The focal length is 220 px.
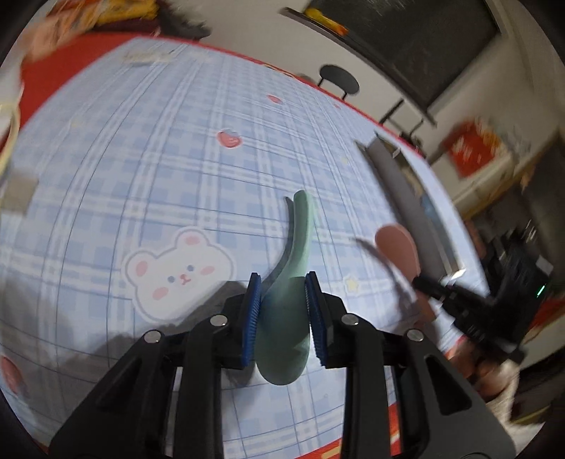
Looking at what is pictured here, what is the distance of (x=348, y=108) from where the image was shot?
504mm

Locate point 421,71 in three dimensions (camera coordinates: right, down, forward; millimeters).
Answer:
(1108, -1237, 1128)

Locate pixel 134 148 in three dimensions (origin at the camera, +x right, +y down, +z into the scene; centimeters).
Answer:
(-12.0, -6.3, 13.9)

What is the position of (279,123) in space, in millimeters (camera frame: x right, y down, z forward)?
(-4, -136, 264)

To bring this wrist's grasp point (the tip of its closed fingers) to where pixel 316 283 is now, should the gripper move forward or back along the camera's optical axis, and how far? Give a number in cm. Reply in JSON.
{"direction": "back", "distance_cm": 1.9}

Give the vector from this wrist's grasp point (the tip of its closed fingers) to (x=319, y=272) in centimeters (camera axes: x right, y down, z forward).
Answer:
(2.9, 0.1, 3.7)

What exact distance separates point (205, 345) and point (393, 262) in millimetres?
207

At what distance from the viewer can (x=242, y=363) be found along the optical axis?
0.065 metres

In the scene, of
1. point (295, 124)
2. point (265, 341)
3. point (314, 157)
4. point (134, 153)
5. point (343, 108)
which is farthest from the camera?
point (343, 108)

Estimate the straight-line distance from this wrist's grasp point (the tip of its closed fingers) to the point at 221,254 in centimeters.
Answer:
4.3

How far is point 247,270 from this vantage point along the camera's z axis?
139 mm

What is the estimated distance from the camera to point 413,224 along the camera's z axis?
28.4 cm

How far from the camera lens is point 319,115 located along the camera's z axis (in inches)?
13.97

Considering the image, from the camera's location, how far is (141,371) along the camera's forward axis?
4.9 centimetres

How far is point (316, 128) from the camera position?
0.312 metres

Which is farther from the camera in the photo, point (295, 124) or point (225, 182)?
point (295, 124)

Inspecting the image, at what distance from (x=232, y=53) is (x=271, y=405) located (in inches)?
22.68

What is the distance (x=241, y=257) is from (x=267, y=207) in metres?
0.052

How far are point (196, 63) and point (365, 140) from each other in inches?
14.32

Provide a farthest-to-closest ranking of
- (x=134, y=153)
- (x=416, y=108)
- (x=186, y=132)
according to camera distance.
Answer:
(x=416, y=108) > (x=186, y=132) > (x=134, y=153)

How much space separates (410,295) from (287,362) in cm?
18.9

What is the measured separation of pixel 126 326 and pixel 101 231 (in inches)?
2.33

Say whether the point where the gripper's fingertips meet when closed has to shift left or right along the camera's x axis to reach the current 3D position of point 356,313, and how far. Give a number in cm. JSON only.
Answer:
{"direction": "right", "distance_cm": 6.2}

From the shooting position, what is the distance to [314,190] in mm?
219

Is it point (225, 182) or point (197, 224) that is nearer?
point (197, 224)

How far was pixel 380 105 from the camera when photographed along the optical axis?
4.262ft

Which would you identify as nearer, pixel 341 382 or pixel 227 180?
pixel 341 382
